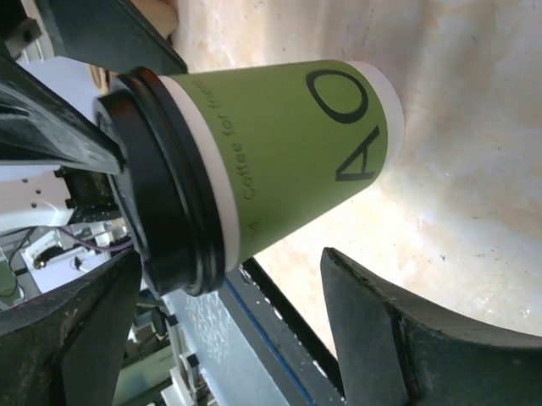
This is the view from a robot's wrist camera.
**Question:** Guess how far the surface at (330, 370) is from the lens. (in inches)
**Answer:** I'd say 12.6 inches.

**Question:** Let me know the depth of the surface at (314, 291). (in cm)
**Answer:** Depth: 29.0 centimeters.

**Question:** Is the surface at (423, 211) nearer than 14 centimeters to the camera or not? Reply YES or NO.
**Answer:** NO

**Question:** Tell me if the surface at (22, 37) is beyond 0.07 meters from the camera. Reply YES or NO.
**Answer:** YES

